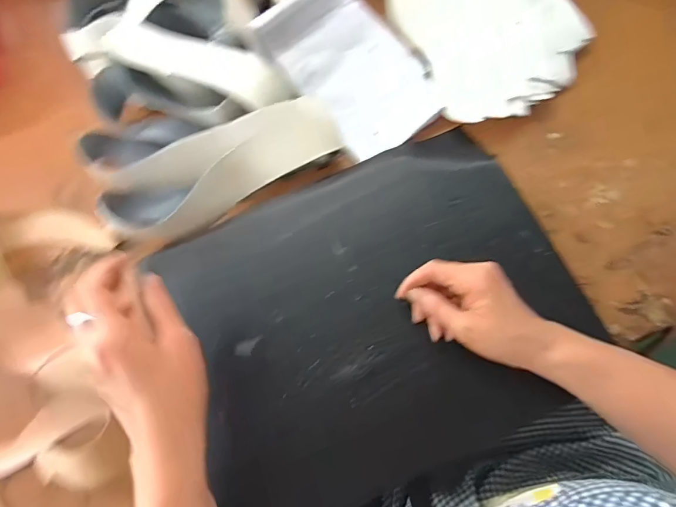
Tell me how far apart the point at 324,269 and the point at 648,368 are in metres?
0.301

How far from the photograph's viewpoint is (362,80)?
0.518 metres

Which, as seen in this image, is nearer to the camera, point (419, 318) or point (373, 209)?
point (419, 318)

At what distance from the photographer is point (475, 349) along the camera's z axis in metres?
0.360

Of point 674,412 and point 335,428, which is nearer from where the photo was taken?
point 674,412

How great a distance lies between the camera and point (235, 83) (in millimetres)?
450

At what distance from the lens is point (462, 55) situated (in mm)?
529

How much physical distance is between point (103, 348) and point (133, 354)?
0.019 meters

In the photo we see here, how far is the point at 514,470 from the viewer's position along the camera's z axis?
42.9 centimetres

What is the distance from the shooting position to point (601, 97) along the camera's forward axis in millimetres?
588

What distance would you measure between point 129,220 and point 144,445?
26.5 centimetres

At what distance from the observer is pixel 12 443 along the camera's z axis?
0.415 meters

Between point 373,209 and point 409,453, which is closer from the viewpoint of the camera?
point 373,209

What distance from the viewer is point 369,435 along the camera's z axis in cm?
50.9

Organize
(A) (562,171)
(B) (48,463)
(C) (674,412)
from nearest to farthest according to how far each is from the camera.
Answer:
1. (C) (674,412)
2. (B) (48,463)
3. (A) (562,171)

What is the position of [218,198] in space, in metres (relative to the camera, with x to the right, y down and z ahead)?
(-0.136, -0.063, 0.467)

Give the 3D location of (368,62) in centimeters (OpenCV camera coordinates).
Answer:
(3.9, -24.4, 52.4)

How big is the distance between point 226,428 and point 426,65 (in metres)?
0.499

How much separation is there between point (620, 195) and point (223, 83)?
462mm

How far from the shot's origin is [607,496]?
0.834 feet

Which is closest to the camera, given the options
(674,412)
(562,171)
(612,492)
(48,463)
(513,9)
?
(612,492)

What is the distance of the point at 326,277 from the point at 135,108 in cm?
35.2

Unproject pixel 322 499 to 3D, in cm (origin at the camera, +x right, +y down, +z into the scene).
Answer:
(-1.8, 28.4, 47.5)
